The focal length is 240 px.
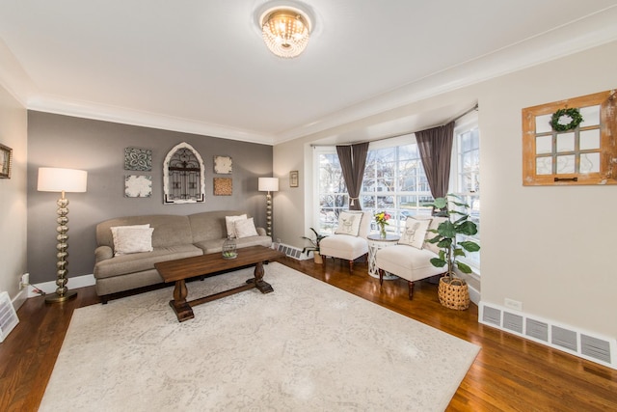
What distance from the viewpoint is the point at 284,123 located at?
14.4 feet

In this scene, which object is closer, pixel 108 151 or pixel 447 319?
pixel 447 319

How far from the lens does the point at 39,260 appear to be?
3154mm

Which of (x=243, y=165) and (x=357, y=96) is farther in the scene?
(x=243, y=165)

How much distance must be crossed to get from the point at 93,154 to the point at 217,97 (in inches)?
80.4

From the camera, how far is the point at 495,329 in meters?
2.30

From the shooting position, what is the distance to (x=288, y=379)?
1.69 m

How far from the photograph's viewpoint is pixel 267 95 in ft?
10.3

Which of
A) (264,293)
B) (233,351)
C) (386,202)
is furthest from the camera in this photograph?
(386,202)

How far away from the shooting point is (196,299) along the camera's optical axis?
9.52 ft

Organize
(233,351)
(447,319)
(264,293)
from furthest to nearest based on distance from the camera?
(264,293), (447,319), (233,351)

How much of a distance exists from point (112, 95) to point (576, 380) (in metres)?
5.25

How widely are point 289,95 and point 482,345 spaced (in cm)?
330

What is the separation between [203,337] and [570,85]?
377cm

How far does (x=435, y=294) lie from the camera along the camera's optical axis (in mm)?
3068

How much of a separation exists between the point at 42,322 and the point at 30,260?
1200 millimetres

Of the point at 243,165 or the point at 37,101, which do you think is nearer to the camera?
the point at 37,101

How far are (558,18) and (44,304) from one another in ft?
18.5

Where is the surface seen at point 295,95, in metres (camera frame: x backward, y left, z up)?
(-3.13, 0.17, 1.43)

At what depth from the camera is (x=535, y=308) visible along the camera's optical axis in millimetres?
2184

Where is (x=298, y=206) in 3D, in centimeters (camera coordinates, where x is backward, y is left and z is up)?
(-488, 20, 0)

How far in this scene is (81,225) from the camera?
135 inches

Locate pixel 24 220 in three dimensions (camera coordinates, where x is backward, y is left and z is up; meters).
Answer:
(-3.03, 3.53, -0.18)
